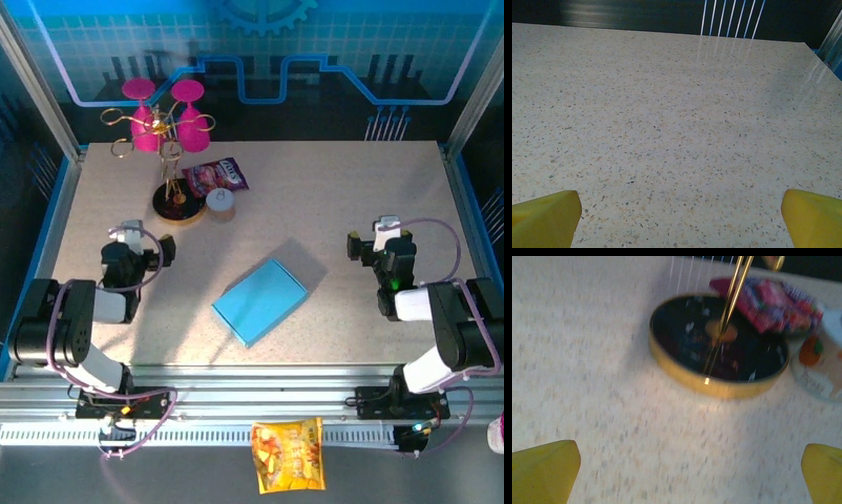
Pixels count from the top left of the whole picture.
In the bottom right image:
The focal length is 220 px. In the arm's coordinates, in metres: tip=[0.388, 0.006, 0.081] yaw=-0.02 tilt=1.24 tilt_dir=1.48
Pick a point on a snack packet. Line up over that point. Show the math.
Snack packet: at (773, 304)
Spot straight below the gripper: (670, 501)
Error right in the image: about 0.110 m
Error up in the image: about 0.212 m
Image right, in the arm's axes = (cos(yaw), sin(yaw)) = (cos(-0.02), sin(-0.02)) = (1.000, -0.020)
Image up, in the arm's axes = (-sin(yaw), cos(yaw)) = (0.020, 1.000)
Move = error right * image right + error up * image up = 0.110 * (1.000, -0.020) + 0.212 * (0.020, 1.000) = (0.114, 0.210) m
New position = tip + move = (0.388, 0.006) + (0.114, 0.210) = (0.502, 0.216) m
Distance to move = sqrt(0.114^2 + 0.210^2) = 0.239 m
Lined up already (within 0.02 m)? 0.239 >= 0.02, so no
